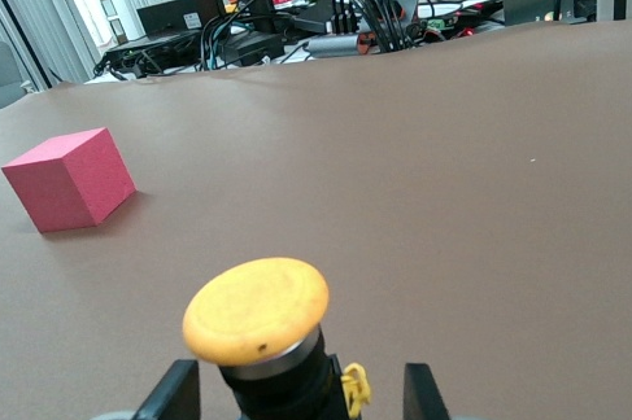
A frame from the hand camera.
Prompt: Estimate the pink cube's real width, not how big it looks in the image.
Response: 8.1 centimeters

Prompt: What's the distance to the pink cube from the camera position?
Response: 36.8 centimeters

